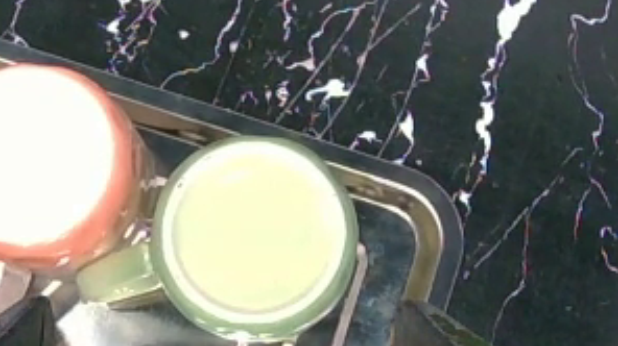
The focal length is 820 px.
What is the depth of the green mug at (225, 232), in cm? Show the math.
Physical size ≈ 7.5 cm
Edges: (201, 326), (251, 138)
Size in pixels = √((251 - 201)² + (326 - 138)²) = 195 px
Depth = focal length · physical size / size in pixels = 820 · 7.5 / 195 = 31.5 cm
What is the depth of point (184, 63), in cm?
42.0
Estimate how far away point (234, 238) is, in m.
0.32
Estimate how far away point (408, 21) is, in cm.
41.8
